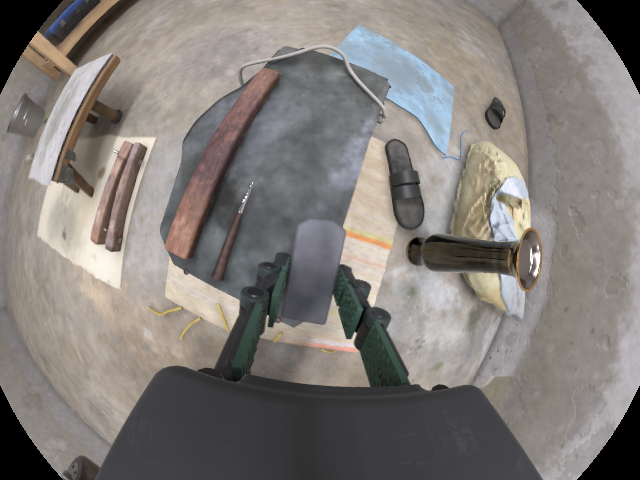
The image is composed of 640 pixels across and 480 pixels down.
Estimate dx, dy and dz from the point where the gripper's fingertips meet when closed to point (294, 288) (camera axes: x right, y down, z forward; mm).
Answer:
(-15, 6, 3)

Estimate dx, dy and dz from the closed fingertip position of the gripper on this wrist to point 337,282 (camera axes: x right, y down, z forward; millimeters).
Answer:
(21, 2, 4)

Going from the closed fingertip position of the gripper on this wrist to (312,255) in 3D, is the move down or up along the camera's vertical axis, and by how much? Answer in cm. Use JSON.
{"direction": "up", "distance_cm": 2.1}

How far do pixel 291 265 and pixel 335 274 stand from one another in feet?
0.122

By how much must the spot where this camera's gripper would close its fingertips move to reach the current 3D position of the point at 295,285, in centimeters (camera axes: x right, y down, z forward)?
(-1.4, 0.4, 0.3)

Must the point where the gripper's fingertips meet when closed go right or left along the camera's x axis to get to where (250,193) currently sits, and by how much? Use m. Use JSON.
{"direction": "left", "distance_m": 0.074}

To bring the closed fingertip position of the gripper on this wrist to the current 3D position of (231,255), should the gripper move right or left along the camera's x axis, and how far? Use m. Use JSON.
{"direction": "left", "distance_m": 0.097}

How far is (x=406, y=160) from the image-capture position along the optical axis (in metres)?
0.503

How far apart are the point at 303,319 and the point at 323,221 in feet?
0.276

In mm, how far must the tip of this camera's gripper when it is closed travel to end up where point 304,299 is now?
18

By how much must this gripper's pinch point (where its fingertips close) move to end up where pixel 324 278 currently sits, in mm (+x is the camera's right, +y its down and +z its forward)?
(10, -2, 6)

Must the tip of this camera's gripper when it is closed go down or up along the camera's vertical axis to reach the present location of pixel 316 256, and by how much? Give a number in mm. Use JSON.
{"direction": "up", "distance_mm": 20}

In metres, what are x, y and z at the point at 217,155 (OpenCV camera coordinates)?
(-0.117, -0.097, 0.209)

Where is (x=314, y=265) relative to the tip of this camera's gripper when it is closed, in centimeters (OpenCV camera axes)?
(0.2, -1.3, 0.5)

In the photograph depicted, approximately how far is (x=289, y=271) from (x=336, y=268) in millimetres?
39

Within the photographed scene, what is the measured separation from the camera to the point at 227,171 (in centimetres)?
23.2

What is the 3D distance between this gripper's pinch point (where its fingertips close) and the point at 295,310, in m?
0.029

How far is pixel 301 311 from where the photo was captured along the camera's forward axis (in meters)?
0.170

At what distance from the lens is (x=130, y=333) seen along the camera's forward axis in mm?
427

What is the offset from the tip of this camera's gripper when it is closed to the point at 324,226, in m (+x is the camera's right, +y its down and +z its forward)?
(0.010, -0.044, 0.006)
